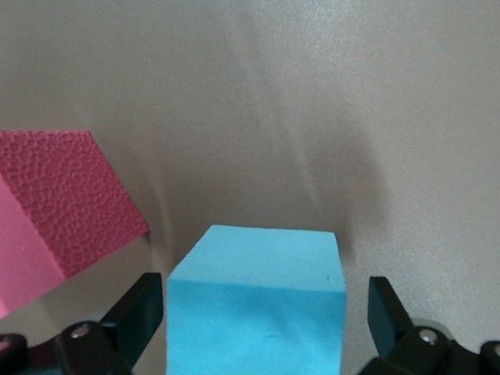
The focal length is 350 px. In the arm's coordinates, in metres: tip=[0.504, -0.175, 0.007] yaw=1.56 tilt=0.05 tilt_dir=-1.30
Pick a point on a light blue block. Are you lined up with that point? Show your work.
Light blue block: at (255, 295)
Spot straight below the gripper: (266, 294)
Offset right in the picture ~ 0.003 m
Offset up in the picture ~ 0.022 m
Picture right, in the arm's axes = (cos(yaw), sin(yaw)) = (cos(1.56), sin(1.56)) = (0.011, 1.000)
Picture up, in the arm's axes = (-sin(yaw), cos(yaw)) = (-1.000, 0.011)
Move = offset right * picture right + offset up * picture up = 0.003 * (0.011, 1.000) + 0.022 * (-1.000, 0.011) = (-0.022, 0.003) m
New position = tip + move = (0.504, -0.175) + (-0.022, 0.003) = (0.482, -0.172) m
Length of the move = sqrt((-0.022)**2 + 0.003**2) = 0.022 m
Lined up (within 0.02 m)? 0.022 >= 0.02, so no
